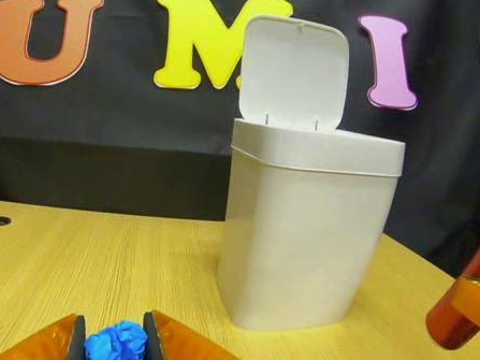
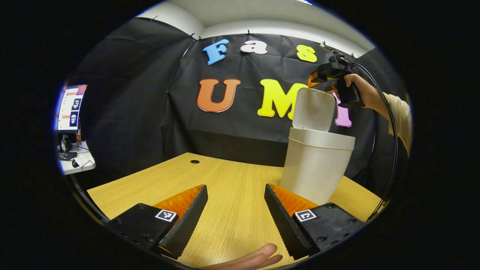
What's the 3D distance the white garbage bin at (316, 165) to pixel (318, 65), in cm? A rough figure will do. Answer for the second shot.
It comes to 101 centimetres.
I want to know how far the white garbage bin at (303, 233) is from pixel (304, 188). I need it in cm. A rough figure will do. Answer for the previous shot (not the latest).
Around 6 centimetres.
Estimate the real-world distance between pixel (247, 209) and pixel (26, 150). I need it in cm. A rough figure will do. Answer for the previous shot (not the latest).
It's about 61 centimetres.
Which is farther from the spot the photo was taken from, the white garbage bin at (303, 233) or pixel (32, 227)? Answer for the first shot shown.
Pixel (32, 227) is more distant.
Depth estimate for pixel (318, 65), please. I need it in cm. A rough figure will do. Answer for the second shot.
That's 68 centimetres.
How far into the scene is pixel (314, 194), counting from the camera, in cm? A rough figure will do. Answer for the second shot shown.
Estimated at 28 centimetres.
